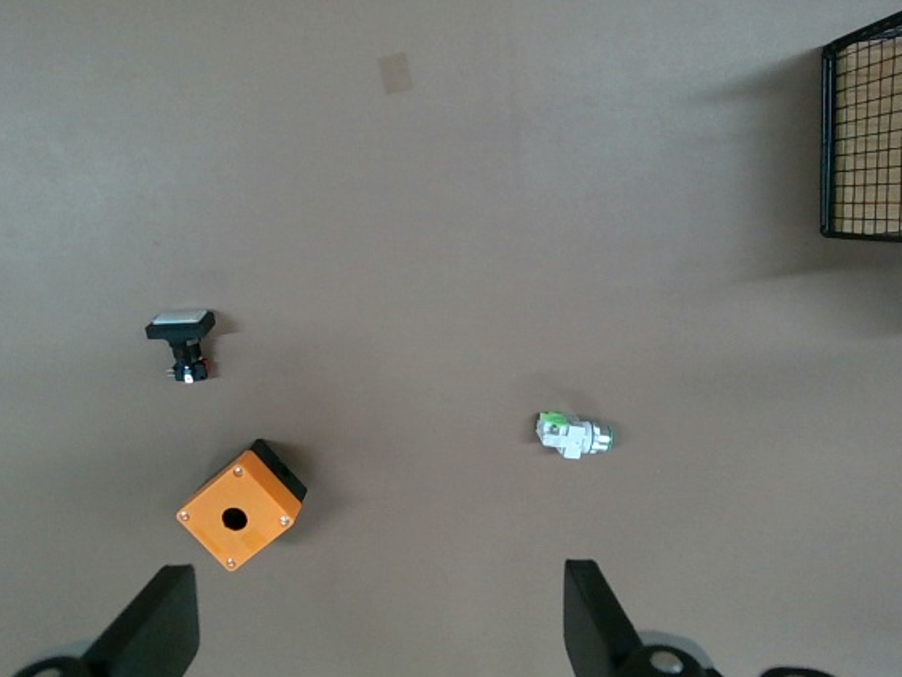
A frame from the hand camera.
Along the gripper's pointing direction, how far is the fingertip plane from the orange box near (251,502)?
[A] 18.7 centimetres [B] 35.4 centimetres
[B]
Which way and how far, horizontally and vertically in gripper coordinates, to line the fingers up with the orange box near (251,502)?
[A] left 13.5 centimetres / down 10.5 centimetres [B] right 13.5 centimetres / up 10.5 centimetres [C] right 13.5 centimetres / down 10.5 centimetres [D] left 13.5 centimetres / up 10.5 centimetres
[A]
